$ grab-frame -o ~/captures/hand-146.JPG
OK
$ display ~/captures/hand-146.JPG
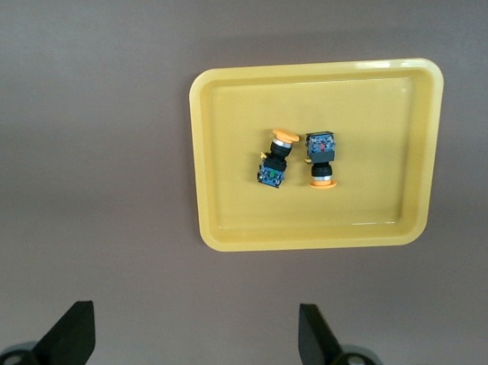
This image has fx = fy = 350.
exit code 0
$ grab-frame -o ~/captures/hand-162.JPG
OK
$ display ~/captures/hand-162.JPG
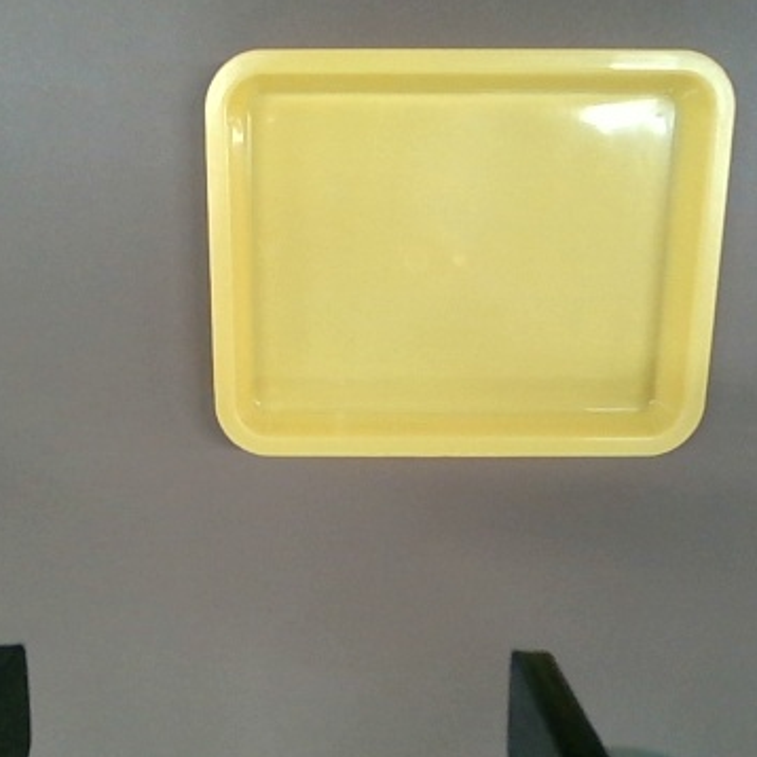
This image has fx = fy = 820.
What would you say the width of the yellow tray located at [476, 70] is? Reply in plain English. From the image, the width of the yellow tray located at [476, 70] is estimated at 0.334 meters.
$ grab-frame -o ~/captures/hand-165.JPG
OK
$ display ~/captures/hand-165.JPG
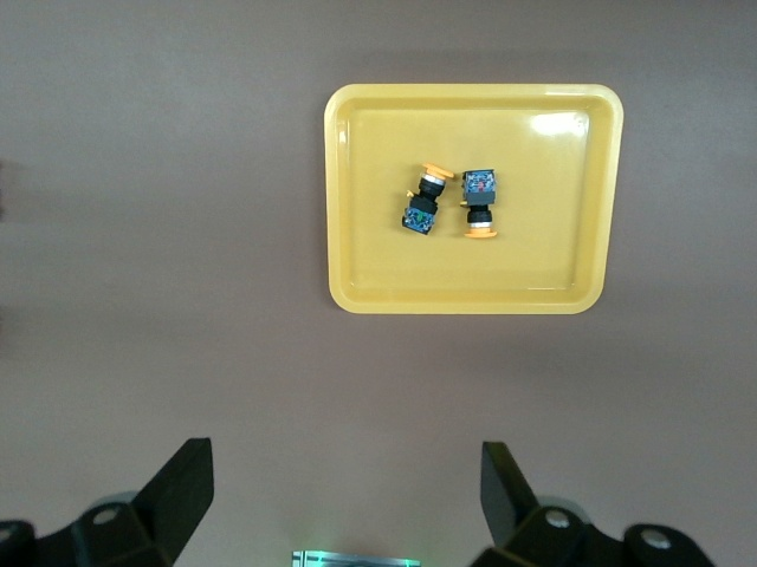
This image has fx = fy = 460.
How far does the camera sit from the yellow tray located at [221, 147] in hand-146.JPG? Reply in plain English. The distance from the camera to the yellow tray located at [221, 147] in hand-146.JPG is 0.511 meters.
